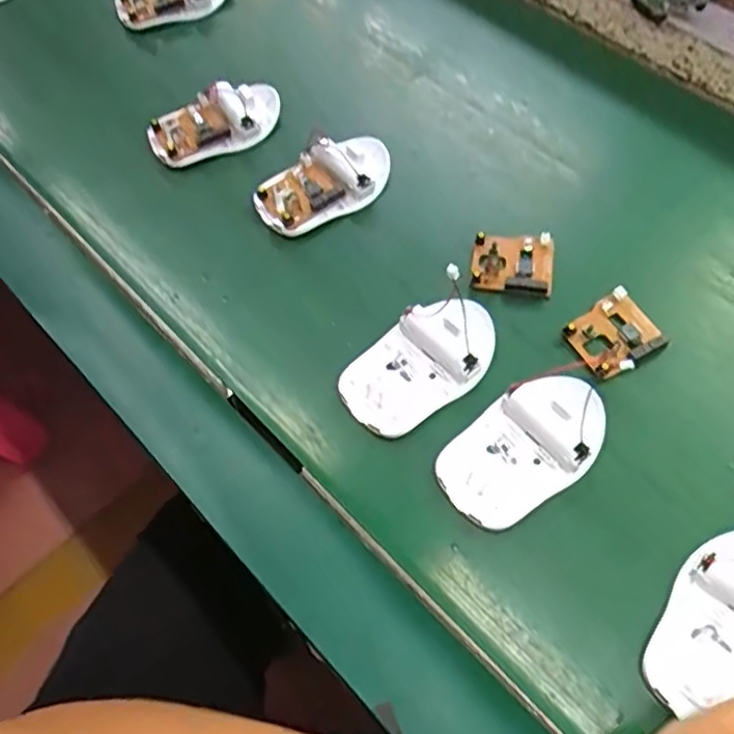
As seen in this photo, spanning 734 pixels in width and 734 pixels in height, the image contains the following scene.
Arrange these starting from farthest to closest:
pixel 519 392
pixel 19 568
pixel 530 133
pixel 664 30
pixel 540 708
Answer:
pixel 19 568
pixel 664 30
pixel 530 133
pixel 519 392
pixel 540 708

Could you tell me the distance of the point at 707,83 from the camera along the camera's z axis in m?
0.517

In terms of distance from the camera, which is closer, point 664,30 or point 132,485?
point 664,30

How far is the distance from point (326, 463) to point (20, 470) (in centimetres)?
100.2

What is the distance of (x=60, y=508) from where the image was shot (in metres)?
1.216

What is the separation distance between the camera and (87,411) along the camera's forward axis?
1.228 meters

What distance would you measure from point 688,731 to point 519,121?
0.402 metres

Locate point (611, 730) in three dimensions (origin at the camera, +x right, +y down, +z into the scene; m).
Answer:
(0.110, 0.163, 0.309)

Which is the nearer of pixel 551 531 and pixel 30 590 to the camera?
pixel 551 531

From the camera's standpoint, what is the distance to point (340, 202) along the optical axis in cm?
46.6

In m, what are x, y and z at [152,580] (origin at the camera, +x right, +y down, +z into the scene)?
(-0.178, 0.177, 0.573)

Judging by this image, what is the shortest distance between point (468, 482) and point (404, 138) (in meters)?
0.274

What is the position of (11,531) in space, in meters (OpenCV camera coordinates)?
(-0.609, 0.282, 1.181)

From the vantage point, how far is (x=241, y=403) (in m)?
0.402

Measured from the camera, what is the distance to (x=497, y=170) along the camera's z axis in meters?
0.495

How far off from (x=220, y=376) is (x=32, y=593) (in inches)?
38.39

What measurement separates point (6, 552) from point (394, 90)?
1044 millimetres

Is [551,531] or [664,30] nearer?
[551,531]

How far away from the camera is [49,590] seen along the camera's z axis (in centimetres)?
117.6

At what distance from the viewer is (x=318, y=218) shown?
0.463 metres

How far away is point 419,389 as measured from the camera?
1.298 ft

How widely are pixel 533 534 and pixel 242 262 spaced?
0.823ft

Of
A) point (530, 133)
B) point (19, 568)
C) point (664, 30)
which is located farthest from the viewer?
point (19, 568)
